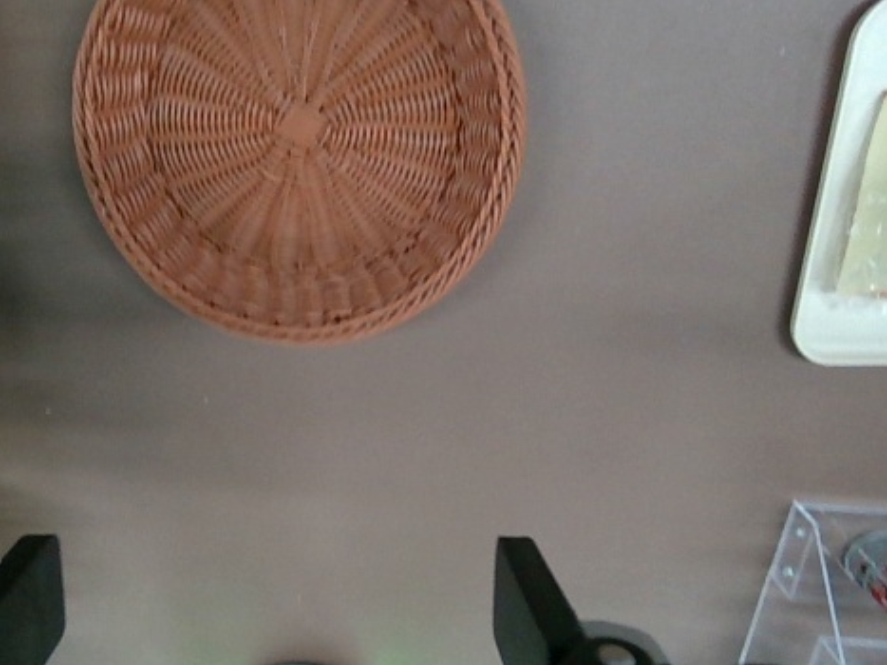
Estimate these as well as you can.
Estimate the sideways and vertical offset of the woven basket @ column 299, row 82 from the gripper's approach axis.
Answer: 13 millimeters to the left, then 150 millimeters up
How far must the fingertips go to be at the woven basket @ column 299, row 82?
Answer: about 399 millimeters
